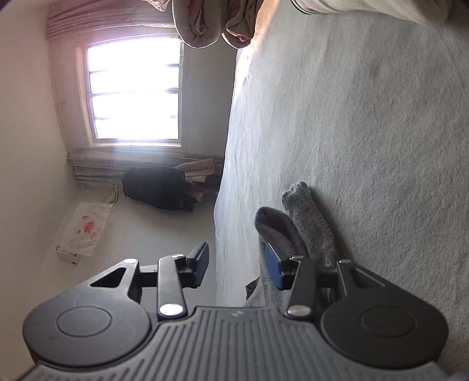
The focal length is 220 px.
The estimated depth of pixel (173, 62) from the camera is 2.1 metres.
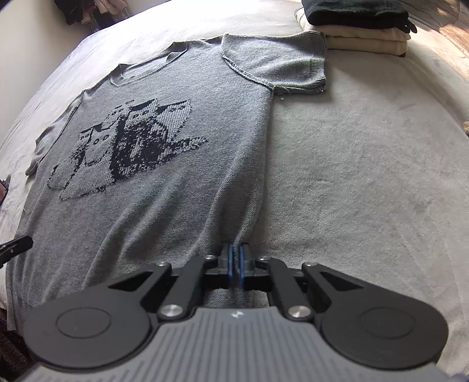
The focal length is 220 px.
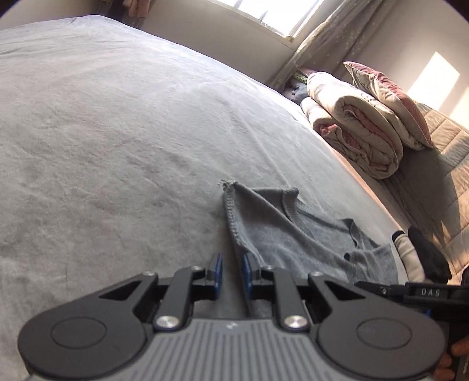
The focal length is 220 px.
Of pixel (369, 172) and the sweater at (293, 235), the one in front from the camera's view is the sweater at (293, 235).
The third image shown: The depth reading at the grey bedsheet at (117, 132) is 0.2 metres.
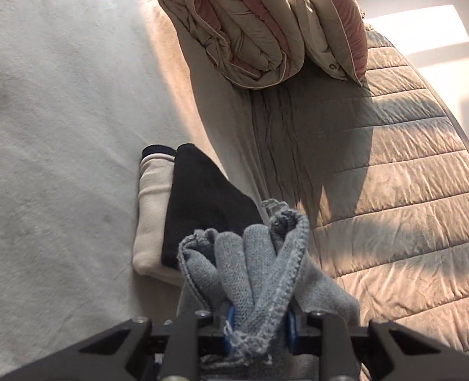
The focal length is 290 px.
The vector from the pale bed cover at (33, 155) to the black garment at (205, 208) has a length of 0.2 metres.
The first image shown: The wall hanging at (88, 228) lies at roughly 2.1 metres from the camera.
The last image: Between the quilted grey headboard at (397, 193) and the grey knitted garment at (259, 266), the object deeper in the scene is the quilted grey headboard.
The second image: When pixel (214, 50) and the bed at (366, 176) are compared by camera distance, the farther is pixel (214, 50).
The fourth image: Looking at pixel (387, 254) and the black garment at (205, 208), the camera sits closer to the black garment at (205, 208).
